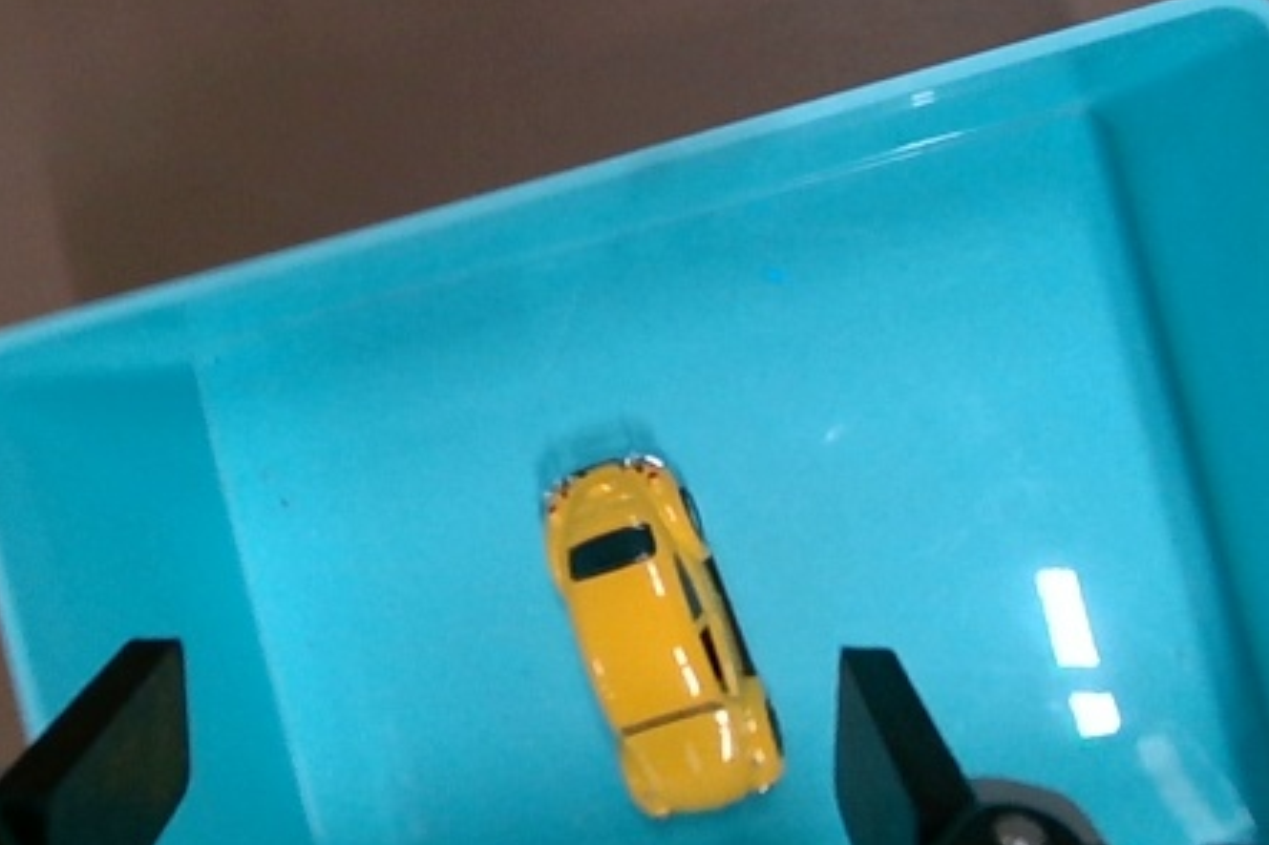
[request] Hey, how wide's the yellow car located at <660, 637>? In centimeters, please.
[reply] roughly 4.5 centimeters
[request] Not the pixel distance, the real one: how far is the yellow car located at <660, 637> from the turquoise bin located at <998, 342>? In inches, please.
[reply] They're about 5.2 inches apart.
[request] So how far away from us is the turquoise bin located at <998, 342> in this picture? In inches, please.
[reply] Looks like 12.9 inches.
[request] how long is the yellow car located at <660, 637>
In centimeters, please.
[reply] Somewhere around 10.6 centimeters.
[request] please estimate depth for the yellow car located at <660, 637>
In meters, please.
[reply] It's about 0.320 meters away.
